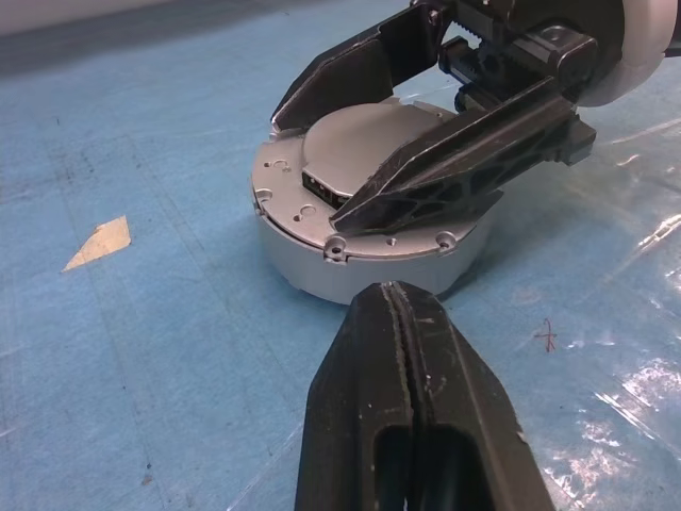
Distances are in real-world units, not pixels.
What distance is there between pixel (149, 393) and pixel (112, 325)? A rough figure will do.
Somewhere around 4 cm.

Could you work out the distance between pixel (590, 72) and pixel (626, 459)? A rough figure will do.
The distance is about 11 cm.

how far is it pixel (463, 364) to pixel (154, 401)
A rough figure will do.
Looks like 11 cm.

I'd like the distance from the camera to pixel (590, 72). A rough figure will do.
It's 13 cm away.

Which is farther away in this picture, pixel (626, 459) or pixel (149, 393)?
Farther: pixel (149, 393)

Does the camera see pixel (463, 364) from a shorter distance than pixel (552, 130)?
yes

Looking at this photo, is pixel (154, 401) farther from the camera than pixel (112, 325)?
no

